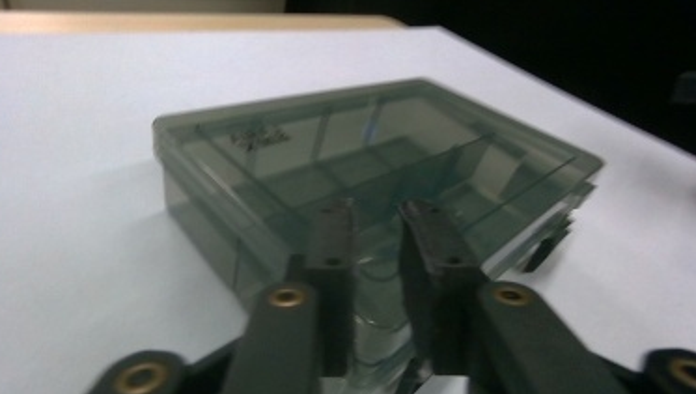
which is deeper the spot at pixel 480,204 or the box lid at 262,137 the spot at pixel 480,204
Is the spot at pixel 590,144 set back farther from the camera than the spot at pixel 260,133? yes
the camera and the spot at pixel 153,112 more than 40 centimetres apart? no
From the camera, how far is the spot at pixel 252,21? 50.1 centimetres
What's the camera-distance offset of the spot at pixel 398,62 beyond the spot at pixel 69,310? 31.2 centimetres
